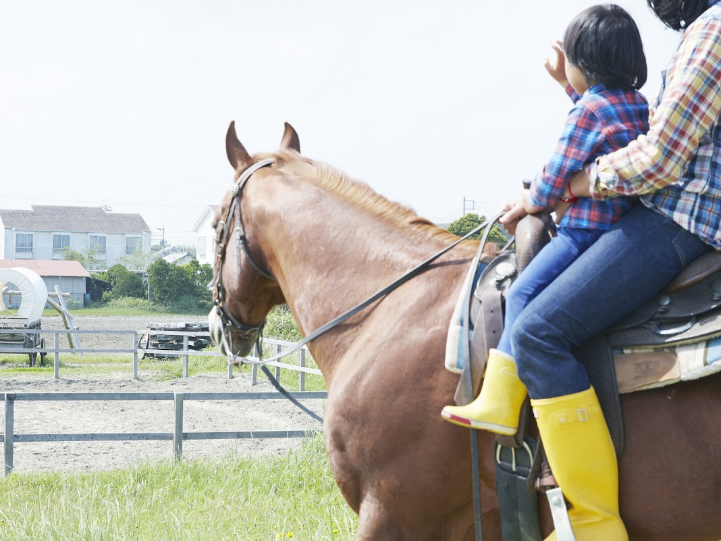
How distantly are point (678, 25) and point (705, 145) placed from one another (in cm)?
52

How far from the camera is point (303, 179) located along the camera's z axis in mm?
3818

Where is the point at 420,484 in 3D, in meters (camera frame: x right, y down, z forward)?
(0.21, 0.75, 2.88)

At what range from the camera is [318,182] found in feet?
12.4

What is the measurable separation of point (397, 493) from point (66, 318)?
101ft

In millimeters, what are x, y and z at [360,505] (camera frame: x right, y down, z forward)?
(1, 864, 2996)

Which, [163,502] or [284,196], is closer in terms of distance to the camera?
[284,196]

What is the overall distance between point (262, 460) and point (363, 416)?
7.13m

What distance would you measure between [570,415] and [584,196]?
0.73 m

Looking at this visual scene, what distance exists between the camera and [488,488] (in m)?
2.86

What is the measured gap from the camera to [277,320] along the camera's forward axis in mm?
27864

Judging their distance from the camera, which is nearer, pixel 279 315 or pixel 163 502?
pixel 163 502

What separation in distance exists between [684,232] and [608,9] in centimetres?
81

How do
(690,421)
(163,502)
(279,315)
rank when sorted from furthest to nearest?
(279,315), (163,502), (690,421)

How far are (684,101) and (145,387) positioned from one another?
62.5 ft

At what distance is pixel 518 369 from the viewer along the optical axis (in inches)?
105

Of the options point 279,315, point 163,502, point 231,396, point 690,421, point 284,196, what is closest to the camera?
point 690,421

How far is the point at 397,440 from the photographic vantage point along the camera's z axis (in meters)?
2.92

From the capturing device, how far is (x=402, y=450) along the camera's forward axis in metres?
2.91

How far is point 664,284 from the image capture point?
2.67m

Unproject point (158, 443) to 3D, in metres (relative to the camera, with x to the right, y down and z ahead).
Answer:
(-3.44, 2.94, 13.83)

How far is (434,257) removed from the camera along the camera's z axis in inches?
128

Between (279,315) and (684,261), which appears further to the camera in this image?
(279,315)
